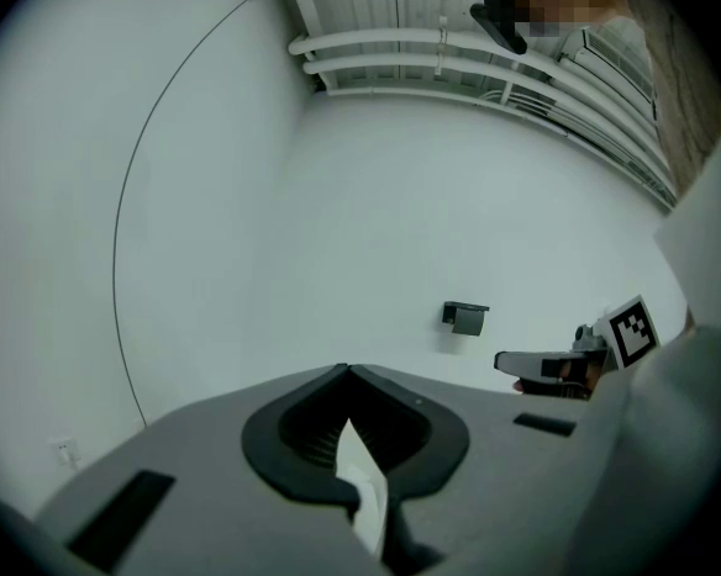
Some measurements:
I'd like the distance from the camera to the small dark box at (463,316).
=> 760 mm
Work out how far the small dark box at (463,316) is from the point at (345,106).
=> 1683 mm
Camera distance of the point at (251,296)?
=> 990 mm
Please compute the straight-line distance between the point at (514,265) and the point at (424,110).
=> 1262 mm
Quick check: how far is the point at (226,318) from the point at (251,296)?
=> 202 mm
